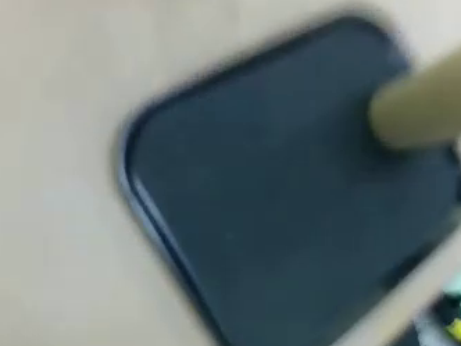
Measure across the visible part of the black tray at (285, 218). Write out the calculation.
Actual span ≈ 25.9 cm
Opposite edges: (234, 64), (363, 314)
Span in pixels = √((363 - 234)² + (314 - 64)²) = 281 px
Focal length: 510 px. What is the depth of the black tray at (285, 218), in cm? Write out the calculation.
Distance from the camera = focal length × actual span / span in pixels = 510 × 25.9 / 281 = 47.0 cm
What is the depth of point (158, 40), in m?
0.422
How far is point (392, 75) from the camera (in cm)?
49.3
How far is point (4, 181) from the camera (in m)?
0.378
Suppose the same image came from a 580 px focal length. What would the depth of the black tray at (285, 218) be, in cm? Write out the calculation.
Distance from the camera = focal length × actual span / span in pixels = 580 × 25.9 / 281 = 53.5 cm
